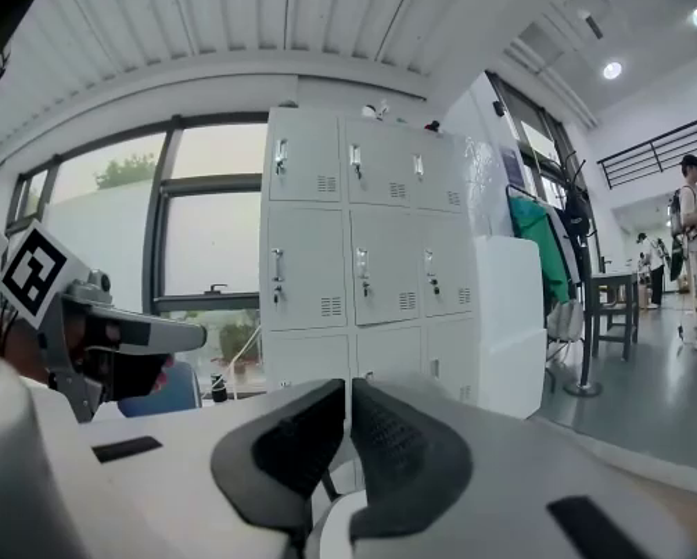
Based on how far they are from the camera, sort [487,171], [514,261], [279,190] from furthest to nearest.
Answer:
1. [487,171]
2. [514,261]
3. [279,190]

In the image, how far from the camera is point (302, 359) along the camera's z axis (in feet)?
2.27

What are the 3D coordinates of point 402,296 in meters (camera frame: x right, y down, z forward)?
(0.207, 0.064, 0.789)

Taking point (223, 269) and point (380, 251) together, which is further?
point (223, 269)

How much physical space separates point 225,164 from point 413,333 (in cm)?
175.5

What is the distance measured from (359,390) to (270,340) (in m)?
0.65

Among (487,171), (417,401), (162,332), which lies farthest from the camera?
(487,171)

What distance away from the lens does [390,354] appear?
76.4cm

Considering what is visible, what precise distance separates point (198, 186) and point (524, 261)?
7.037 feet

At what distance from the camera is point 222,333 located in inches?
52.57

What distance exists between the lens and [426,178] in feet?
2.82

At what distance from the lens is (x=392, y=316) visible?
0.78m

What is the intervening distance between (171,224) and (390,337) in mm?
1676

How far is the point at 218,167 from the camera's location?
137.1cm

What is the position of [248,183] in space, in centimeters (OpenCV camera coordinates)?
(-72.8, -69.6, 136.8)

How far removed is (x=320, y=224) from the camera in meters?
0.74

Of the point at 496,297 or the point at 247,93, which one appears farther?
the point at 247,93

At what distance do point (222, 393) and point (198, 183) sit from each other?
1.46 meters

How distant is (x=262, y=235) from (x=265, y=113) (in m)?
1.56

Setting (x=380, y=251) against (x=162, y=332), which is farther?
(x=380, y=251)

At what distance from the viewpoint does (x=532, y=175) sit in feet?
7.29

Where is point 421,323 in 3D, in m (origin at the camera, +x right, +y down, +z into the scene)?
(0.292, 0.177, 0.802)

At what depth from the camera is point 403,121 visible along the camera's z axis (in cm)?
98.7
